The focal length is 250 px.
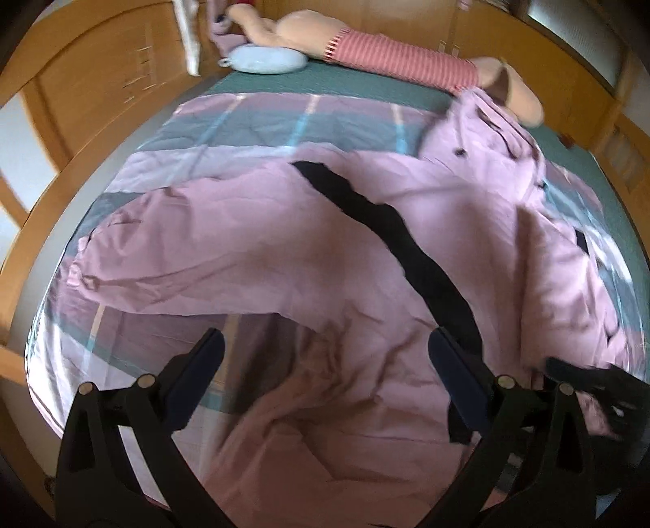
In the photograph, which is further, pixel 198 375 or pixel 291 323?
pixel 291 323

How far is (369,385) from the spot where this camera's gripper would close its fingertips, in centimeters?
9.0

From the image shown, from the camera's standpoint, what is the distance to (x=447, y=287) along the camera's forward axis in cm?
25.7

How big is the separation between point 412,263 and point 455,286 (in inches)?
2.30

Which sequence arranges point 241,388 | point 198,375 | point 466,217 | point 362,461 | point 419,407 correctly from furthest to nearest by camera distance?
point 466,217, point 241,388, point 419,407, point 362,461, point 198,375

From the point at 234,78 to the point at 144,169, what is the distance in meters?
0.52

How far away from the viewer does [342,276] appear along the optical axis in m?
0.23

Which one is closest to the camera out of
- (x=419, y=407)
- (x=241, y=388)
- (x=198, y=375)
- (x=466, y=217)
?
(x=198, y=375)

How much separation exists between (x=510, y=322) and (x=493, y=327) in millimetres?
32

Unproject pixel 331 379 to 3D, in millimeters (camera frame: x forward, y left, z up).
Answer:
(181, -5, -94)

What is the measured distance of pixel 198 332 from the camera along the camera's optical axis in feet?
0.78

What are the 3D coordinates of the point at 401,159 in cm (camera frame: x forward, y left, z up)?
(34.7, -11.7, 15.2)

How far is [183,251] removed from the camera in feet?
0.89

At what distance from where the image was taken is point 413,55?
59.3cm

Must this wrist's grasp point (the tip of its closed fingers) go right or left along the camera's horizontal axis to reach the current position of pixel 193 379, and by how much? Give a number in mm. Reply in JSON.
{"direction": "left", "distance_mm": 49}

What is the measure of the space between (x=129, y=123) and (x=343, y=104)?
0.54 metres

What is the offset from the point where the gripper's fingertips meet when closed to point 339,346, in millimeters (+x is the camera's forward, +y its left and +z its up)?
(70, -12, -38)

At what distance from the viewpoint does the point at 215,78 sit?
0.64m

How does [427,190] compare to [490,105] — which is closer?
[427,190]

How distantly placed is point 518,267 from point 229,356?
38.1cm

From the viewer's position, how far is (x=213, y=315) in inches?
9.81

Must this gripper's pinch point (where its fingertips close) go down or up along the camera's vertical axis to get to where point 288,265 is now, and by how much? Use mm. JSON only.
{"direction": "up", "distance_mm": 30}

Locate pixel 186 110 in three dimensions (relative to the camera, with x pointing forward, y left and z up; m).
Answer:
(0.517, 0.379, 0.408)

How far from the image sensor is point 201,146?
1.357 feet

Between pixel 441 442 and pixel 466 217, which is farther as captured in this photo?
pixel 466 217

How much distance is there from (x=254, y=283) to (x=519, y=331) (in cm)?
30.6

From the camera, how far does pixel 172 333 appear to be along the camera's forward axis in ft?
0.76
